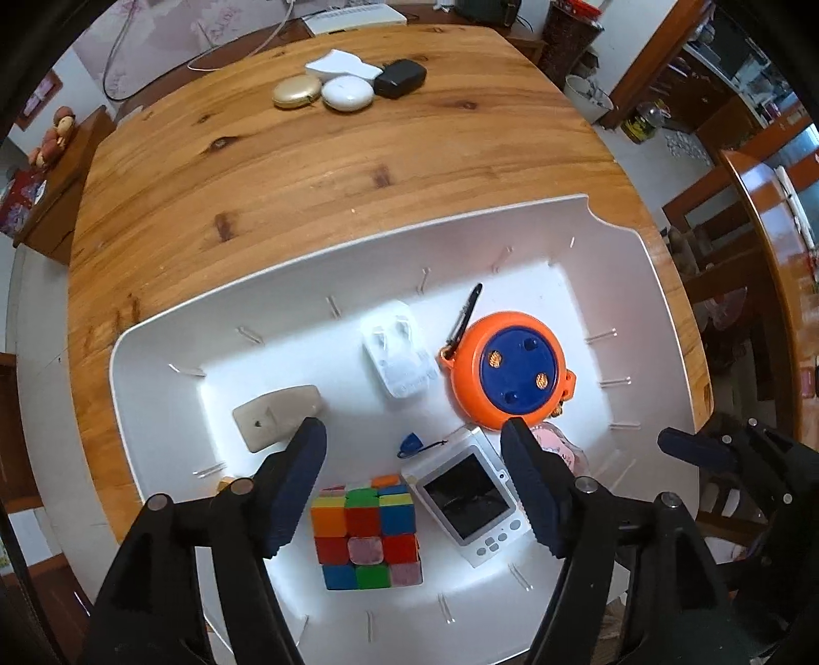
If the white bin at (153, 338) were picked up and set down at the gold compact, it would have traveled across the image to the right.
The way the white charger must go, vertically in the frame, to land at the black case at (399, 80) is up.
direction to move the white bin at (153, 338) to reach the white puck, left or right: right
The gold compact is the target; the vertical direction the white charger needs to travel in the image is up.
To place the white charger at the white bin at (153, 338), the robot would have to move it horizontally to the left in the image.
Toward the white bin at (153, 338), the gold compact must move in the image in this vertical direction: down.
